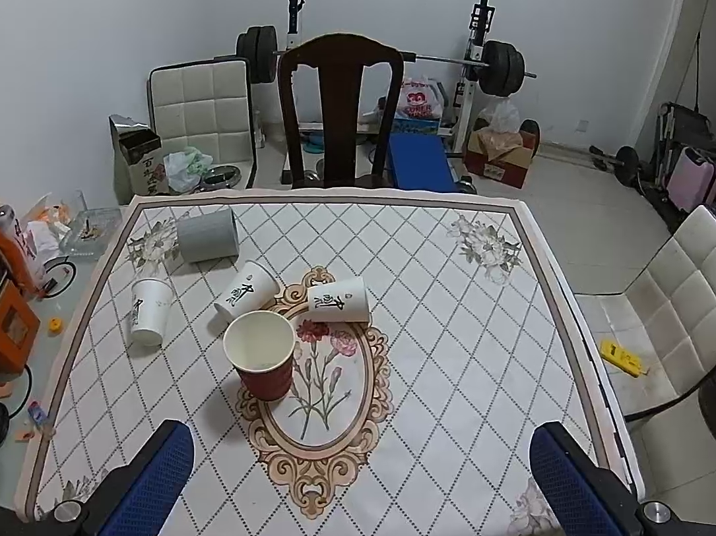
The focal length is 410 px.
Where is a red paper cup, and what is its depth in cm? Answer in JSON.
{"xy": [262, 357], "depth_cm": 48.1}
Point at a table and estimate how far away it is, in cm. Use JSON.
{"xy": [463, 421], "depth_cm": 53.9}
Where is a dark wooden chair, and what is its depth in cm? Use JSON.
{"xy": [341, 111], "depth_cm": 129.5}
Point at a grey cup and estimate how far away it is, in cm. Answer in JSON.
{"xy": [207, 235], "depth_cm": 65.5}
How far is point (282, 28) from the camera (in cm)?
189.3
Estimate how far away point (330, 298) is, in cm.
59.4
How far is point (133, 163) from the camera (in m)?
1.086
